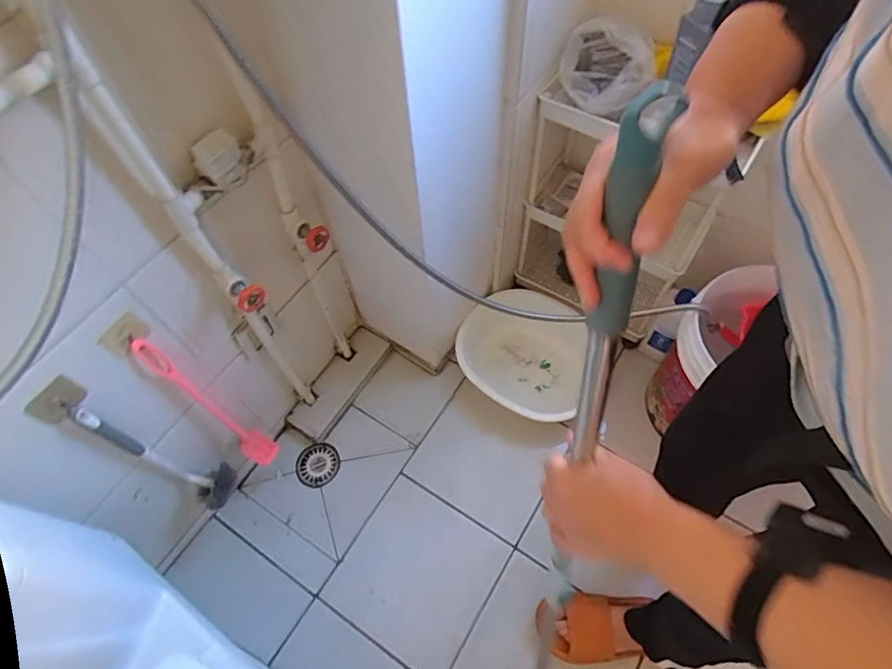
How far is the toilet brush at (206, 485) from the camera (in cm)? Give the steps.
Edges: (79, 406), (228, 501)
Physical size across the view ≈ 29.9 cm
Size in pixels = √((228 - 79)² + (501 - 406)²) = 177 px
Focal length ≈ 510 px
Depth = focal length · physical size / size in pixels = 510 · 29.9 / 177 = 86.2 cm
